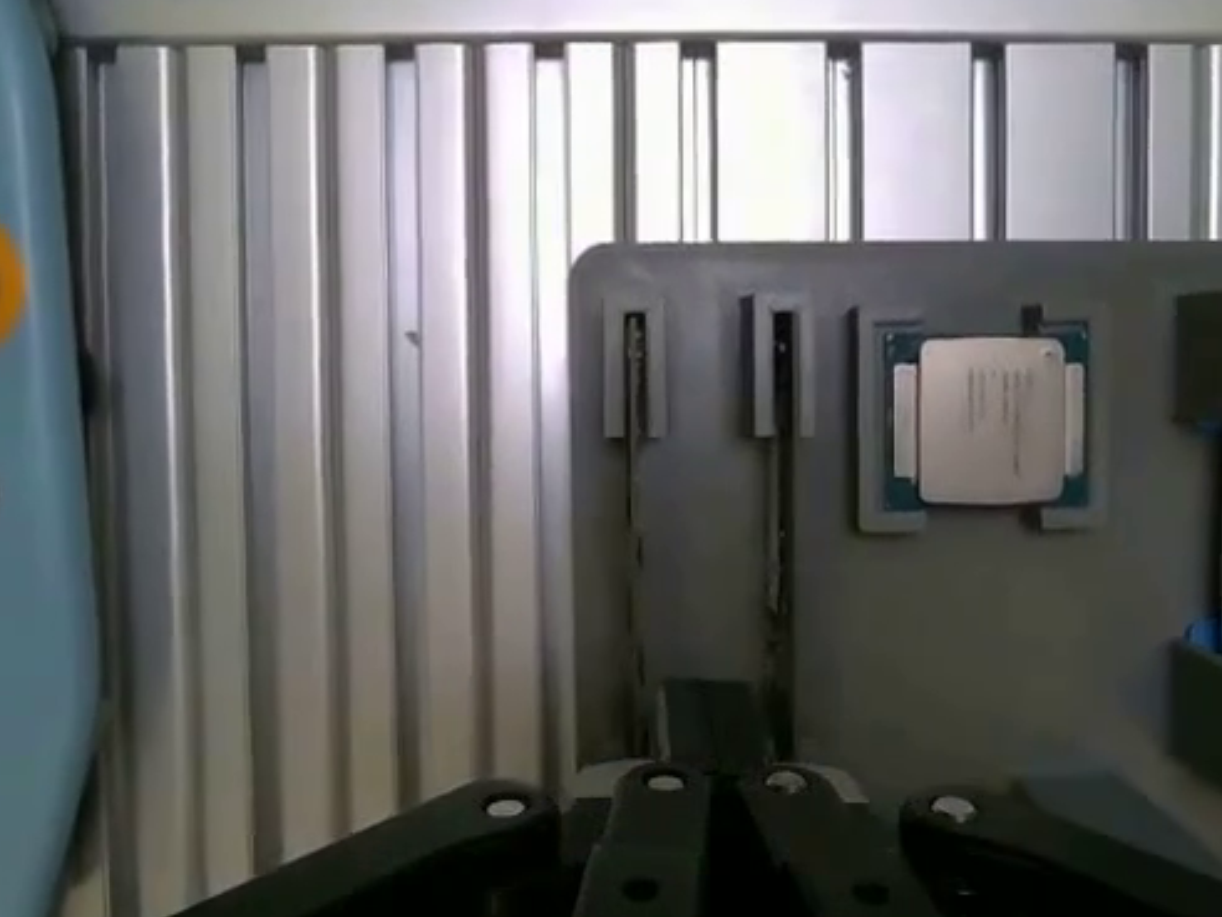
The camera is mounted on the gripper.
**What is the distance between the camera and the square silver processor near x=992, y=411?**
24.6 centimeters.

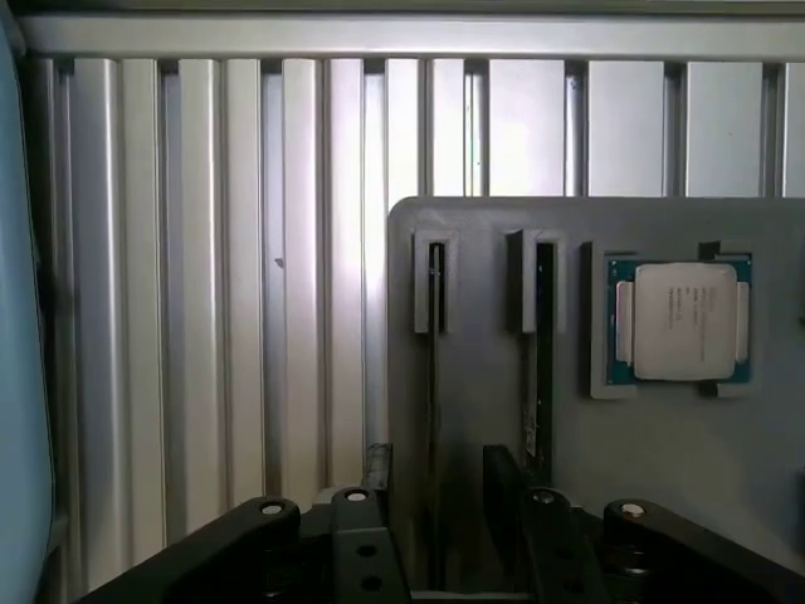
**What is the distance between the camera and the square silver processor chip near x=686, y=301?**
17.6 centimeters.

